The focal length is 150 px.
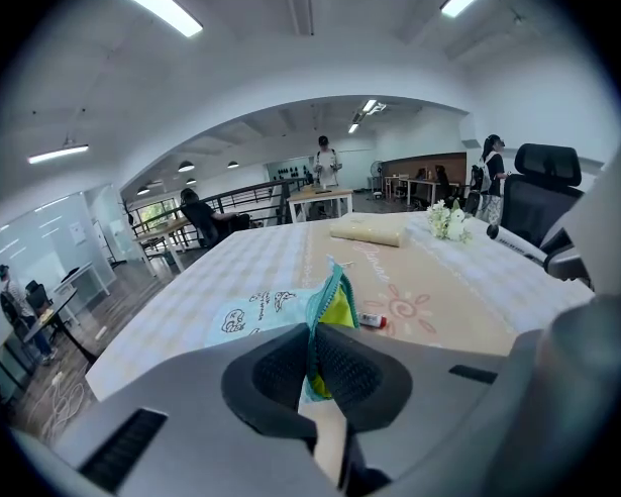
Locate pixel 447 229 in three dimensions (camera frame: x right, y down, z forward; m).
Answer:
(0.421, -0.059, 0.375)

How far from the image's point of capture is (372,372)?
0.055 meters

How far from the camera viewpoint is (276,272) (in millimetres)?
366

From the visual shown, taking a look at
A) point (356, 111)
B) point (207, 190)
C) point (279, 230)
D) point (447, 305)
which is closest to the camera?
point (447, 305)

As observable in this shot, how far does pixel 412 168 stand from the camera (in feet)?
12.247

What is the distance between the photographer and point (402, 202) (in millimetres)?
4146

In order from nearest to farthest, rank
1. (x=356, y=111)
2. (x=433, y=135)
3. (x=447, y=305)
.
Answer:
(x=447, y=305), (x=433, y=135), (x=356, y=111)

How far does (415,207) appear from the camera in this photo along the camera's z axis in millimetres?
3578

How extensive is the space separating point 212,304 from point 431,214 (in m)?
0.644

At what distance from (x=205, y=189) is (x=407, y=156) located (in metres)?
6.921

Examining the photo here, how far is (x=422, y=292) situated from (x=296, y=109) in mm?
5033

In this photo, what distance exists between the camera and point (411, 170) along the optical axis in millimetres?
3788

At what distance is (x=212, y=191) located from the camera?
15.810 ft

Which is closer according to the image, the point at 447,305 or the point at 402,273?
the point at 447,305

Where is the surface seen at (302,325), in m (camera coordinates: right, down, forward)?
(-0.006, 0.055, 0.102)

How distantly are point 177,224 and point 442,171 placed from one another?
16.660ft

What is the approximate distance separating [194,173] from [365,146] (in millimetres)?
6393

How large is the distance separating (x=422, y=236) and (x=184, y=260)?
360.8 cm

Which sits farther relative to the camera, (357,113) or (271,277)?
(357,113)

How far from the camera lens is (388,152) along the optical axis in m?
4.647

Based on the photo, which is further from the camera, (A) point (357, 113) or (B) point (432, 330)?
(A) point (357, 113)

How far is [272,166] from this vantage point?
4817 millimetres

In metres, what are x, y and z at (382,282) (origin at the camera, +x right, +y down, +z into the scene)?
(0.141, 0.066, 0.280)
